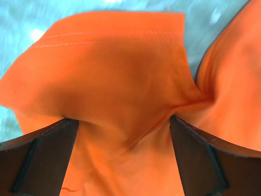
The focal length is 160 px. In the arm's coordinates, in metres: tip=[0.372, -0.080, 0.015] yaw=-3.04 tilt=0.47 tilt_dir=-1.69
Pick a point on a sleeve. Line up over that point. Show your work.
Sleeve: at (114, 73)
Going straight down, the gripper lands at: (123, 117)
Gap right in the image ≈ -0.007 m
Gap up in the image ≈ 0.043 m
Image right, in the arm's axes = (cos(yaw), sin(yaw)) = (cos(-3.04), sin(-3.04)) = (-0.995, -0.101)
Image up, in the arm's axes = (-sin(yaw), cos(yaw)) = (0.101, -0.995)
Move = gap right × image right + gap up × image up = -0.007 × (-0.995, -0.101) + 0.043 × (0.101, -0.995) = (0.011, -0.042) m
Target = tip + move = (0.372, -0.080) + (0.011, -0.042) = (0.383, -0.122) m
Distance to move = √(0.011² + (-0.042)²) = 0.043 m
Lined up to begin with (within 0.02 m)? 0.043 ≥ 0.02, so no
